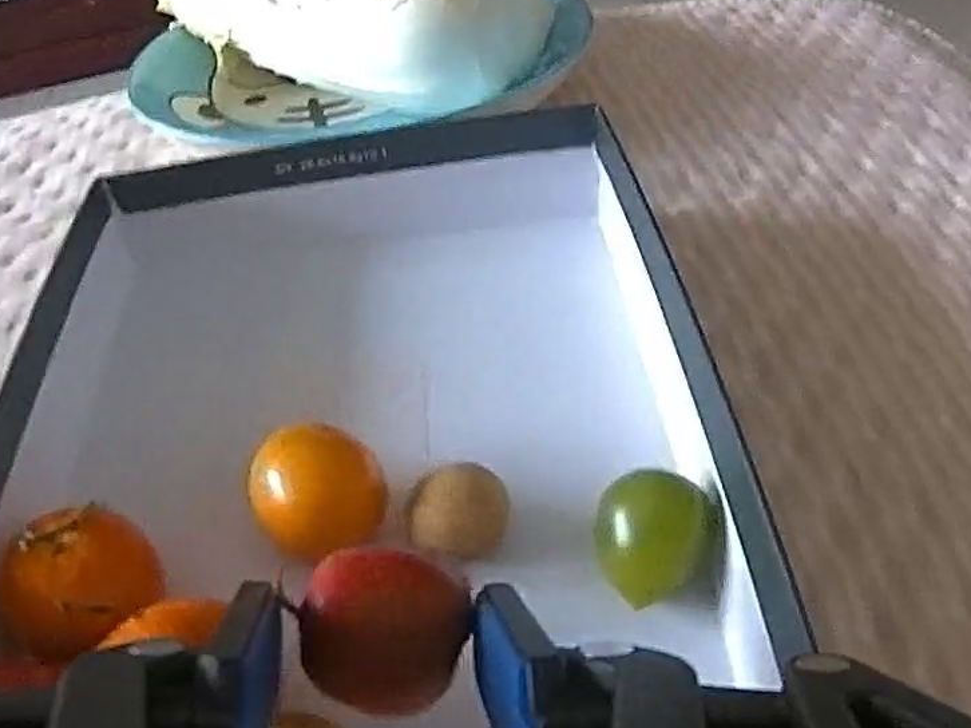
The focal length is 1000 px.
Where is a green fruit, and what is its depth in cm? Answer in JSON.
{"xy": [652, 538], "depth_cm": 20.3}
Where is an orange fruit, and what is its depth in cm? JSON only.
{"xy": [318, 486], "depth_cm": 22.2}
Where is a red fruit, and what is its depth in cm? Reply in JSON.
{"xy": [381, 626], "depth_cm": 12.3}
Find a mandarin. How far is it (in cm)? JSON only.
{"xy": [79, 585], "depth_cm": 20.5}
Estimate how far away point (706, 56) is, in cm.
42.6
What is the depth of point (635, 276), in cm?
27.7
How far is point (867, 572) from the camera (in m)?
0.21
